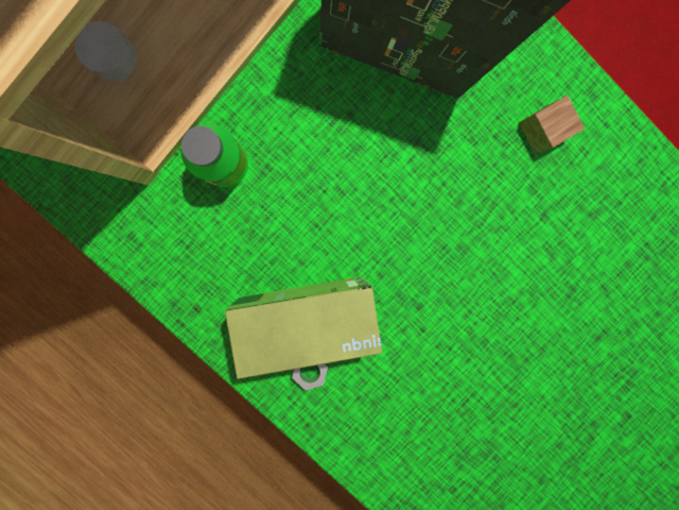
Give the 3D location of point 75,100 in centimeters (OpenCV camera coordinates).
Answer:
(-24.8, -14.5, 43.5)

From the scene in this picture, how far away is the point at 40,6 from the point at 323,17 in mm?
236

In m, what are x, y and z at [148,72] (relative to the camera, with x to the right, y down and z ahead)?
(-0.181, -0.172, 0.437)

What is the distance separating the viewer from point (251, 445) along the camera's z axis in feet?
2.592

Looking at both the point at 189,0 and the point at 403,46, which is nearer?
the point at 403,46

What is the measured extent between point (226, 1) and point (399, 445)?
476 mm

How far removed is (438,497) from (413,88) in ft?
1.413

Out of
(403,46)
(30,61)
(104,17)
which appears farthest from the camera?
(104,17)

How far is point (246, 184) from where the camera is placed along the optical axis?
46.4 cm

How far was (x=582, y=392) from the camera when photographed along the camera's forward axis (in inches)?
19.65

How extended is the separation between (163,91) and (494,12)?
30.1 cm

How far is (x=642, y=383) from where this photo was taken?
0.503m

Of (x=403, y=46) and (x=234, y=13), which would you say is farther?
(x=234, y=13)

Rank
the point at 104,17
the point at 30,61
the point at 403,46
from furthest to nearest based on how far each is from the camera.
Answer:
the point at 104,17, the point at 403,46, the point at 30,61

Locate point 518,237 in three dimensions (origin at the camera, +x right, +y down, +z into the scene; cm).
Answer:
(18.7, -1.8, 48.4)

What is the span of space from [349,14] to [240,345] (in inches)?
11.32

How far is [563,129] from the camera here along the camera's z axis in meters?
0.443

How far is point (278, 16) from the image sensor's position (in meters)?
0.442

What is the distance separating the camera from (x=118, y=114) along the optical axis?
43.8 cm

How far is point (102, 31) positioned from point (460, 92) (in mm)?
335

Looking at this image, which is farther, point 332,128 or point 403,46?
point 332,128

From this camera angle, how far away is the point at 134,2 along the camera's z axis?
43.3 centimetres

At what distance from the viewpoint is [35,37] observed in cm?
21.5
